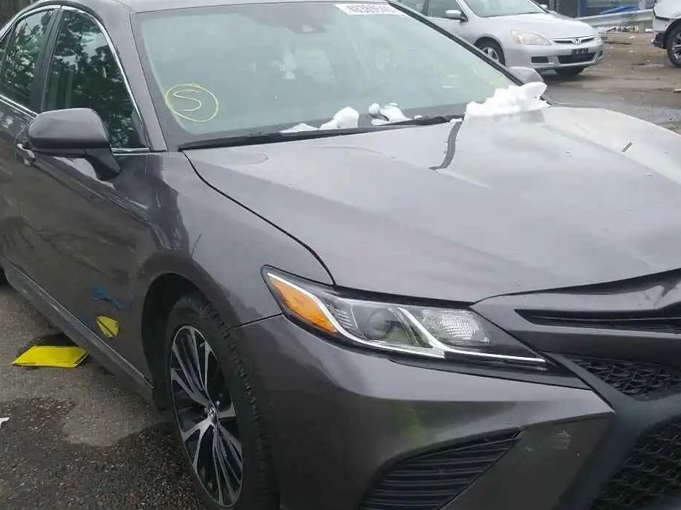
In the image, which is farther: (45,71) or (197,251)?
(45,71)

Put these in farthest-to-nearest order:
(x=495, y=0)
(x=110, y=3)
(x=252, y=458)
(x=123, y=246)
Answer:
(x=495, y=0)
(x=110, y=3)
(x=123, y=246)
(x=252, y=458)

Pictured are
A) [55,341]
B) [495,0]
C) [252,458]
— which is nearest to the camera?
[252,458]

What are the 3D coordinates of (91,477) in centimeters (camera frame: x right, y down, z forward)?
(-88, 79, 340)

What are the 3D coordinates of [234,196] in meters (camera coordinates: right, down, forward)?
(-0.31, -0.17, 2.78)

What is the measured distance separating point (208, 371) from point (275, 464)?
1.34 ft

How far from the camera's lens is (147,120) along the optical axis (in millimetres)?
3241

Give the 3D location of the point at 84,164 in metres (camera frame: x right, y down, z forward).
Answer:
(-0.93, -0.33, 3.50)

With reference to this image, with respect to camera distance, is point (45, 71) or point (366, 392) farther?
point (45, 71)

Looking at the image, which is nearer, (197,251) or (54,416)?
(197,251)

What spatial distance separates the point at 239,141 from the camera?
3.21 m

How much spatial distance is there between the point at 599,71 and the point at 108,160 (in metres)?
14.7

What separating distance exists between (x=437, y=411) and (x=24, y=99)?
291 centimetres

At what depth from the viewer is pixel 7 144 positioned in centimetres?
436

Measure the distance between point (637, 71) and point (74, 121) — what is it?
1462 centimetres

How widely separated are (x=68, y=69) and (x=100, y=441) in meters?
1.50

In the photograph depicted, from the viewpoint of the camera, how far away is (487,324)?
2.22 meters

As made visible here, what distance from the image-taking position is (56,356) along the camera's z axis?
4.55 meters

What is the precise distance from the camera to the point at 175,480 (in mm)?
3346

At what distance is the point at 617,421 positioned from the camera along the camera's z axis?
7.13 ft

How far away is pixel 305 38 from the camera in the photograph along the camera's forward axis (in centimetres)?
377

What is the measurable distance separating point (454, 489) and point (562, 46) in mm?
13481

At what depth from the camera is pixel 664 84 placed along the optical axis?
14.2 meters
